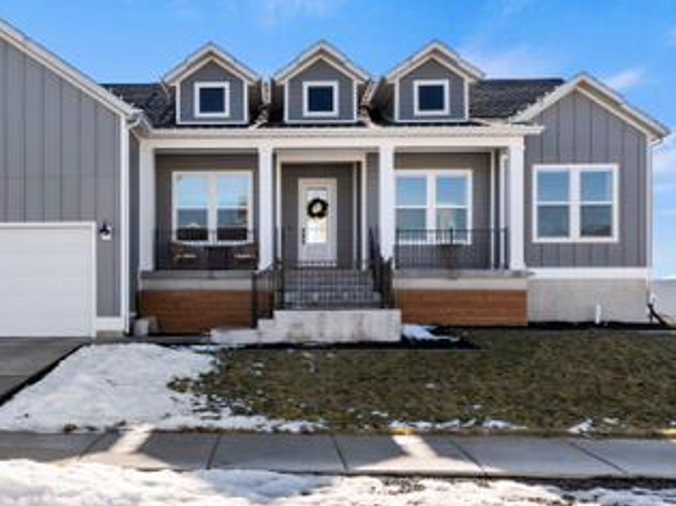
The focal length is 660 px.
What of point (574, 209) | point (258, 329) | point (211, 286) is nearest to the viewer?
point (258, 329)

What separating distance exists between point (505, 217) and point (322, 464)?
11.8m

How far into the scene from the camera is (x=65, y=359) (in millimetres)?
10492

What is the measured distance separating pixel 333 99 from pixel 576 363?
9.19m

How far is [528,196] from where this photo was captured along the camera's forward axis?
17.4 m

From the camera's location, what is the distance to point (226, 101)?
1679 cm

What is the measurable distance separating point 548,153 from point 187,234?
9.22 meters

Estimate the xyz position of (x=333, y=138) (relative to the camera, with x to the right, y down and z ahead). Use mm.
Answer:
(-175, -2650, 15728)

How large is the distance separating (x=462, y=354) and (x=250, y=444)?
227 inches

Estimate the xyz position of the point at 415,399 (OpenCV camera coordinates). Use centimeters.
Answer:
(99, 197, 887)

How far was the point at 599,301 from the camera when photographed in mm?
17311

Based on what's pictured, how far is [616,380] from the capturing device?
10.3 metres

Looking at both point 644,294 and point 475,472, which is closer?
point 475,472

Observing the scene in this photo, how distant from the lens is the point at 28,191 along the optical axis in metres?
13.2

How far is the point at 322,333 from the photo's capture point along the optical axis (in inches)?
490

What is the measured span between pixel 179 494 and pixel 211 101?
13.4m

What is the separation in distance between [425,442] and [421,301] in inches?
340

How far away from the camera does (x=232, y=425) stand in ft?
24.5

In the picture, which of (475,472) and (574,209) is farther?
(574,209)

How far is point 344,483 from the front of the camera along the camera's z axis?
5.51 meters

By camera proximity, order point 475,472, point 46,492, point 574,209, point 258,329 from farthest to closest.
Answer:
1. point 574,209
2. point 258,329
3. point 475,472
4. point 46,492

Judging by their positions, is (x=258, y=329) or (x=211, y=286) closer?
(x=258, y=329)

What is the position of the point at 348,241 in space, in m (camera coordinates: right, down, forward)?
(0.21, -0.29, 17.48)
